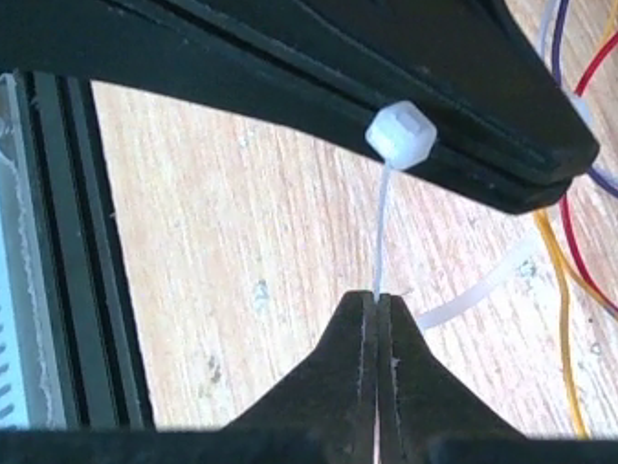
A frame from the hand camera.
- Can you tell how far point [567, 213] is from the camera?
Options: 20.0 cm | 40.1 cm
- 20.0 cm
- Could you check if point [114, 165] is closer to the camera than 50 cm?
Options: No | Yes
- Yes
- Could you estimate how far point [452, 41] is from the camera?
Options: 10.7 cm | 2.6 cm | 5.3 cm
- 10.7 cm
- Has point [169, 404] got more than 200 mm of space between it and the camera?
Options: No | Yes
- Yes
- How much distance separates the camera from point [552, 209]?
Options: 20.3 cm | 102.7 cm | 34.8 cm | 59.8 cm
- 20.3 cm
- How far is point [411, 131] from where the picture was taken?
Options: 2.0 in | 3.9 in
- 3.9 in
